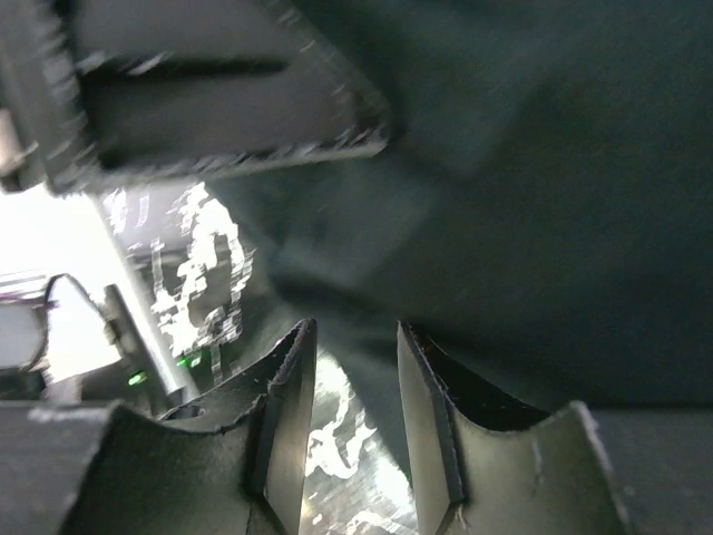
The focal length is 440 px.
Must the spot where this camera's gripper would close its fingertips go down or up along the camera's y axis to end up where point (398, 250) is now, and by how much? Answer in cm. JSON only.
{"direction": "up", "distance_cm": 2.7}

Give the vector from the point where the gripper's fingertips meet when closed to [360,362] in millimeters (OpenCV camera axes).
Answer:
(2, 17, 29)

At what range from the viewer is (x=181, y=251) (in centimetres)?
29.0

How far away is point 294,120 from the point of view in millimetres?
116

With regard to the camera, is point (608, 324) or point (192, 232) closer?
point (608, 324)

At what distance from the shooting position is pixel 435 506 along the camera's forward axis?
77 millimetres

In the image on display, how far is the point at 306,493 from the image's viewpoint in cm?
24.3

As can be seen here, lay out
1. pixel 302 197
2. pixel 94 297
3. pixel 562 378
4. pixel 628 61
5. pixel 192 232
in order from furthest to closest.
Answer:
1. pixel 94 297
2. pixel 192 232
3. pixel 302 197
4. pixel 562 378
5. pixel 628 61

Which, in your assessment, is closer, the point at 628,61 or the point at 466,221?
the point at 628,61

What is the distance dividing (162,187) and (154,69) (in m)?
0.211

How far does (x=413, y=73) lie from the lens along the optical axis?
0.126 meters

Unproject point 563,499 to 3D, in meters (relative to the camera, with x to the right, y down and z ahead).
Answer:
(0.017, 0.019, 0.037)

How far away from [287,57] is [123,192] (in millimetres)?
290

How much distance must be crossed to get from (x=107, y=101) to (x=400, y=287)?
0.097 meters

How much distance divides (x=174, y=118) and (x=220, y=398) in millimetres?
65

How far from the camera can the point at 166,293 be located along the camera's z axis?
1.070ft

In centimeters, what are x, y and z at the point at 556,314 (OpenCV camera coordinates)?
(5.3, 1.2, 11.8)

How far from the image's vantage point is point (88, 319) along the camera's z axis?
455 mm

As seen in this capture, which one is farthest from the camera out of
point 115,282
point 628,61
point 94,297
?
point 94,297

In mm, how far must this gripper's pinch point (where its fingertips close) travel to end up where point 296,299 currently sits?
44

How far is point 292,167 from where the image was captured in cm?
17.0

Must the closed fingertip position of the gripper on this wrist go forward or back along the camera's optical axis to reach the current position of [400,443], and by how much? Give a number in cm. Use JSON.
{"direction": "forward", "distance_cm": 2.7}

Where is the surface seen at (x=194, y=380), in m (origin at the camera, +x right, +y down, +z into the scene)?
(-0.126, 0.082, 0.328)

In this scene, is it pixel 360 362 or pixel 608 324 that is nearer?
pixel 608 324

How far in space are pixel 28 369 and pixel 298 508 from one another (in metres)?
0.339

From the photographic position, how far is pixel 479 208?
12.3cm

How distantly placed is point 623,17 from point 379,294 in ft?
0.332
